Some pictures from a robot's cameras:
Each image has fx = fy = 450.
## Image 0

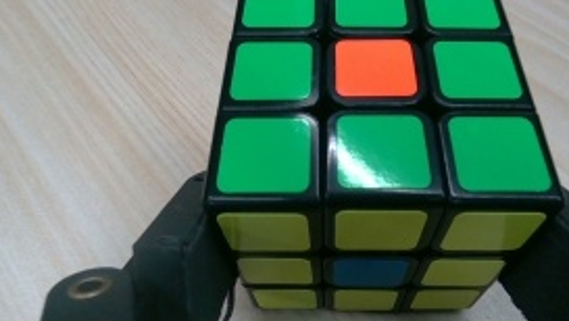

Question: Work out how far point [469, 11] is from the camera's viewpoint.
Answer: It's about 7.8 centimeters away.

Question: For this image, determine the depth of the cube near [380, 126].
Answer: 6.7 centimeters, roughly.

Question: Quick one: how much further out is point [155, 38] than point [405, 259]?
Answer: Something like 9.9 centimeters.

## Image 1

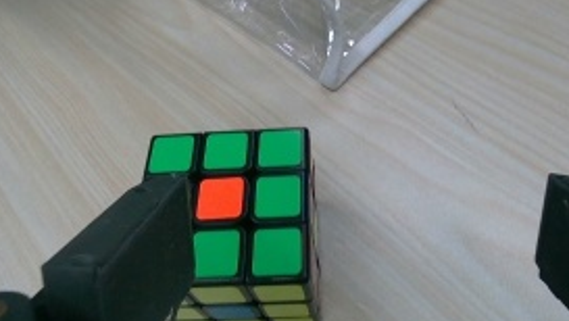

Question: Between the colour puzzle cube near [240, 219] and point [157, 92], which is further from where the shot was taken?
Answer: point [157, 92]

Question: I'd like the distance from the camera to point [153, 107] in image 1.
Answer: Estimated at 25.2 centimeters.

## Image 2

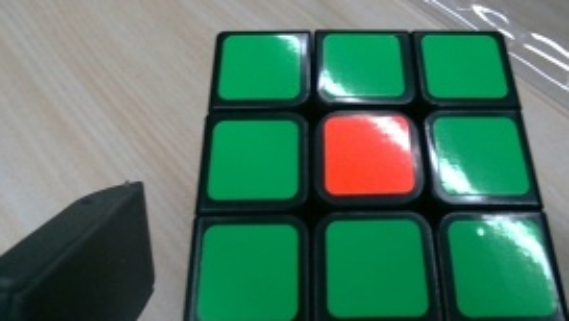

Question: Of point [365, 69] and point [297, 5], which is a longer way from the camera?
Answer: Point [297, 5] is further.

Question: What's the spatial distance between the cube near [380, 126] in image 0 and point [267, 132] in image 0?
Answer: It's about 1.7 centimeters.

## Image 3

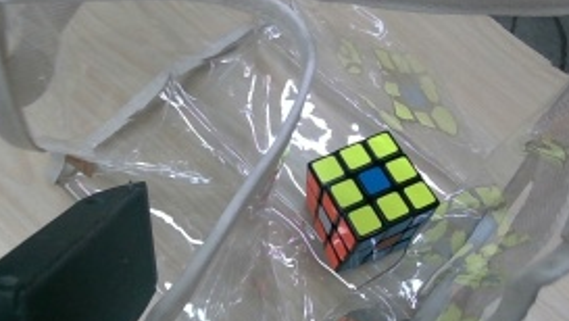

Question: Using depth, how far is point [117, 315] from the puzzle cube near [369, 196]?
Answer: About 19.2 centimeters apart.

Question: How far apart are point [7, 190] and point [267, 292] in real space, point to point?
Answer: They're about 18.7 centimeters apart.

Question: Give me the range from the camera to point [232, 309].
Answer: Roughly 28.2 centimeters.

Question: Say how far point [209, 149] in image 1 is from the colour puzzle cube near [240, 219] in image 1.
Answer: I get 3.0 centimeters.

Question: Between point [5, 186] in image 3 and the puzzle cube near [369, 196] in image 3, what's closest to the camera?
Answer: The puzzle cube near [369, 196] in image 3 is closest.

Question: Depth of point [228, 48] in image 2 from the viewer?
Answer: Roughly 8.8 centimeters from the viewpoint.

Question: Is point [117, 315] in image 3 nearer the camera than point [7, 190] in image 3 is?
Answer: Yes.

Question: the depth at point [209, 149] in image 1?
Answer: Depth: 15.9 centimeters.

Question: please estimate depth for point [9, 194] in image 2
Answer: It's about 14.2 centimeters away.

